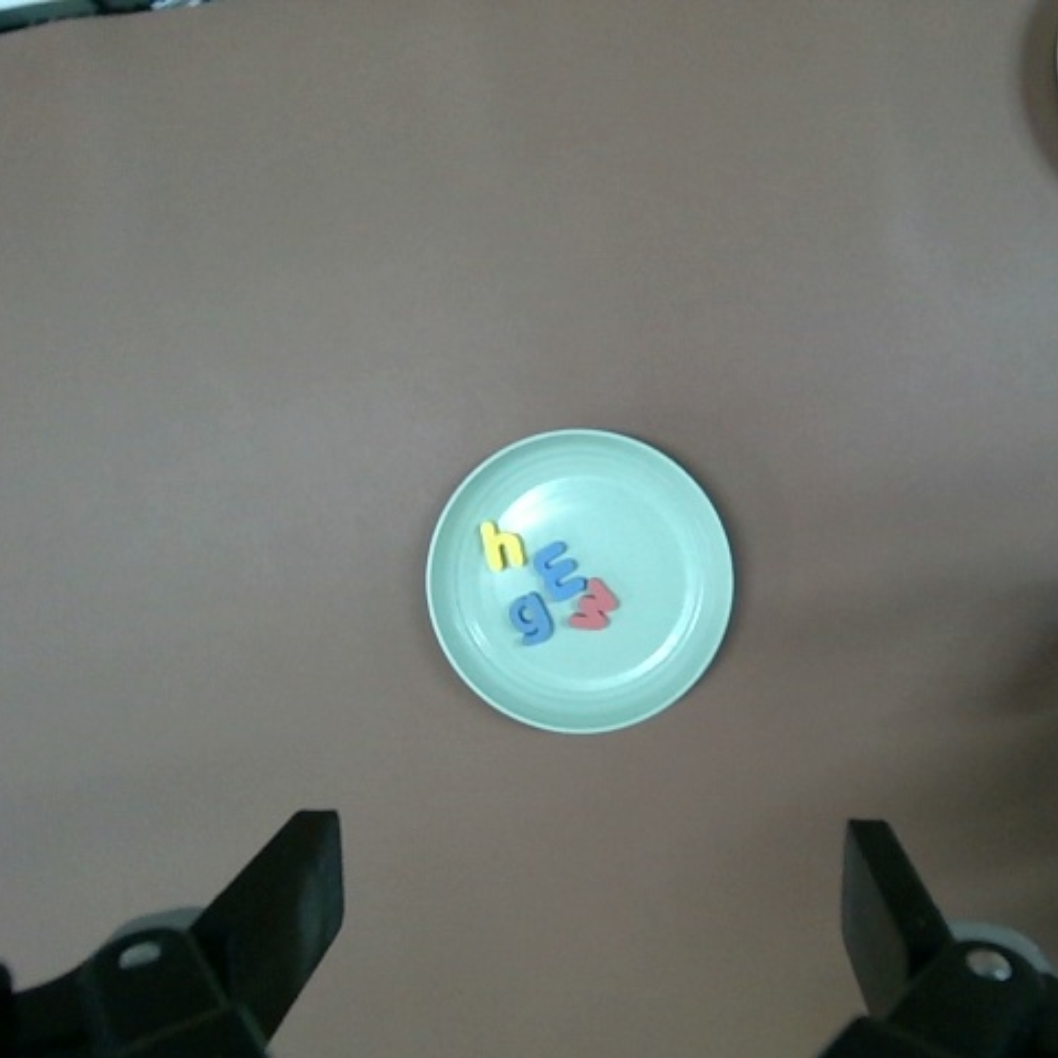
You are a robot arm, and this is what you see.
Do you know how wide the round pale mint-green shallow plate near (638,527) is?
20.0 cm
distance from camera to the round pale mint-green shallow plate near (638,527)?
57.4 cm
